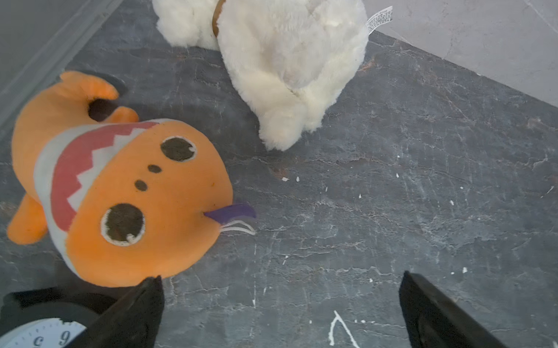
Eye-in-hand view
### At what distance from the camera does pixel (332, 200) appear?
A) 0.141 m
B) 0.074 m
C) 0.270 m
C

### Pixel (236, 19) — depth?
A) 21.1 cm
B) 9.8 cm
A

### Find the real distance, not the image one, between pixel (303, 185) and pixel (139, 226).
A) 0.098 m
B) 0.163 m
B

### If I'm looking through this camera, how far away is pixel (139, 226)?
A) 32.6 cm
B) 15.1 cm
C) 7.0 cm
B

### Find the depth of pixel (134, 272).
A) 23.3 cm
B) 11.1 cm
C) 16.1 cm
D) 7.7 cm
C

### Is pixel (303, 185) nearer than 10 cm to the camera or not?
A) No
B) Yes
A

